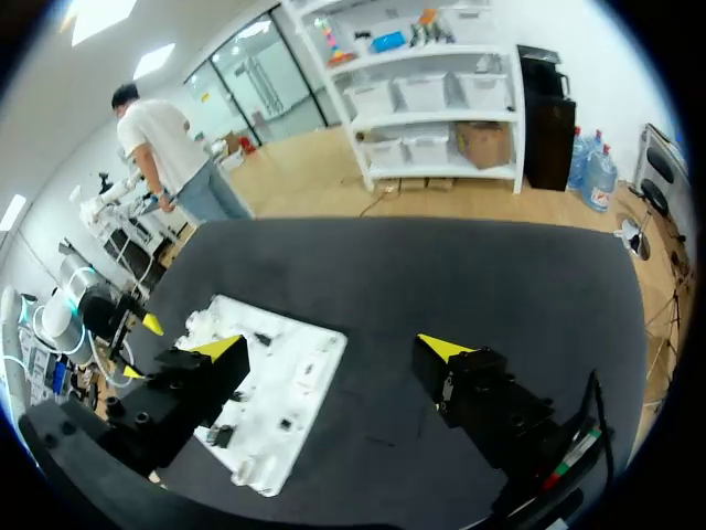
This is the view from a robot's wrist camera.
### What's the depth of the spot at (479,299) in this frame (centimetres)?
24.9 centimetres from the camera.

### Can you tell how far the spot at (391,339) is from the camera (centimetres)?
About 26.6 centimetres from the camera.

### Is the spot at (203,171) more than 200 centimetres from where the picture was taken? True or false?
false

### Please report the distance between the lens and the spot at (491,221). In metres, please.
It's roughly 0.308 metres from the lens.

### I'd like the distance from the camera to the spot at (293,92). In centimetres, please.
248.8 centimetres from the camera.

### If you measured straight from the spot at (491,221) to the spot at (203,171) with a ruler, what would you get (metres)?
It comes to 1.282 metres.

